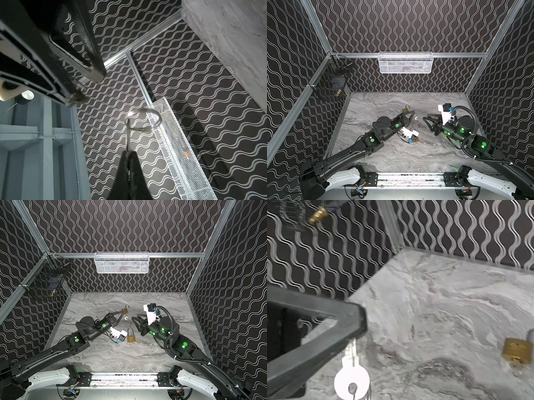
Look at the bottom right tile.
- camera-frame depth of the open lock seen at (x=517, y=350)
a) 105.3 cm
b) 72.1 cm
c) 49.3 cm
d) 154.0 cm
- c
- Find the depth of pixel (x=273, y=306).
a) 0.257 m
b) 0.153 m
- b
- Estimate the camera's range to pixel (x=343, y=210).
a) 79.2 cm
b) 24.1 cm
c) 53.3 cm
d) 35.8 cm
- a
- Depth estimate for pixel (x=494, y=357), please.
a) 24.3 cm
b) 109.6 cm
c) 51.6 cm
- c
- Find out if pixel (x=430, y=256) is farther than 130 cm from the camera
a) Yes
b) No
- b
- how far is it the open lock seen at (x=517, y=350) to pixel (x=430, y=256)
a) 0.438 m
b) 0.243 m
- a
